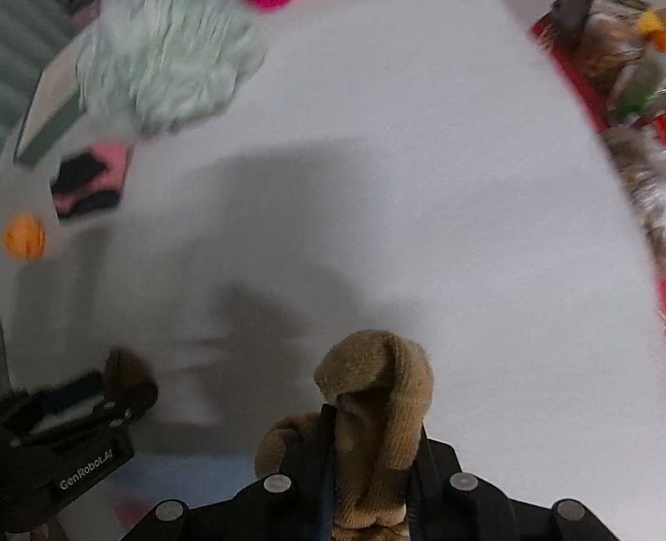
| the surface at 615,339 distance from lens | 0.144m |
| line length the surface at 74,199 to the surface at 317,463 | 0.299m |
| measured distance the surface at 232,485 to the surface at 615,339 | 0.237m |
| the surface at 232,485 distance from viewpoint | 0.182m |
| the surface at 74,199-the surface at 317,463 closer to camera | the surface at 317,463 |
